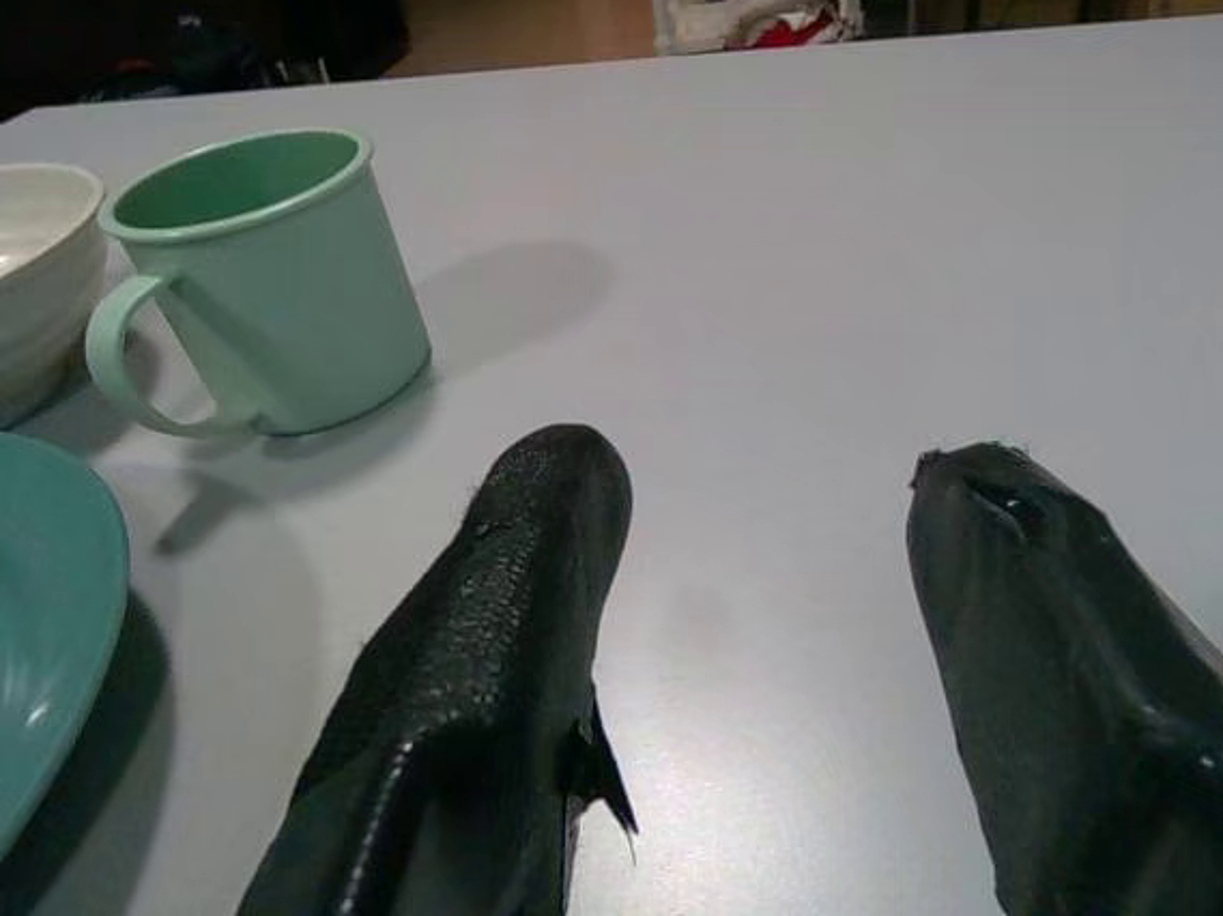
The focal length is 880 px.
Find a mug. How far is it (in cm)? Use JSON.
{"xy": [269, 282], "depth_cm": 27.6}
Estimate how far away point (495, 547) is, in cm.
7.0
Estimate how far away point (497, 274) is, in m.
0.401
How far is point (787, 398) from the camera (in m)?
0.309
